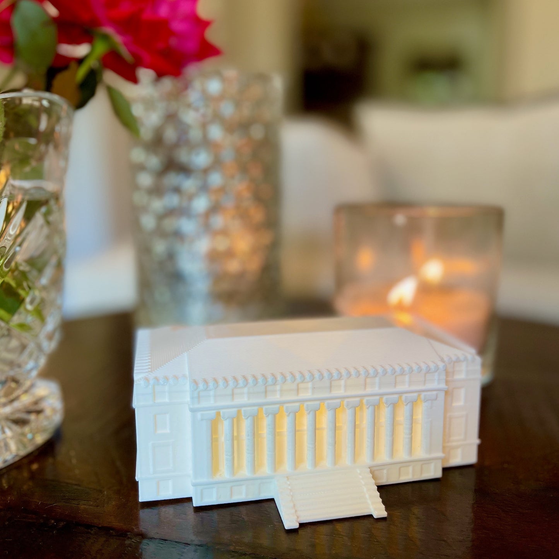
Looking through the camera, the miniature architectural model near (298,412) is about 36 cm away.
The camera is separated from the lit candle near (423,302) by 46 cm.
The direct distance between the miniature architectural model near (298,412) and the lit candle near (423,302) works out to 13 cm.
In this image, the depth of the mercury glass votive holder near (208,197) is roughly 52 cm.
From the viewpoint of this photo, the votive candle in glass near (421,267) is 47 cm away.
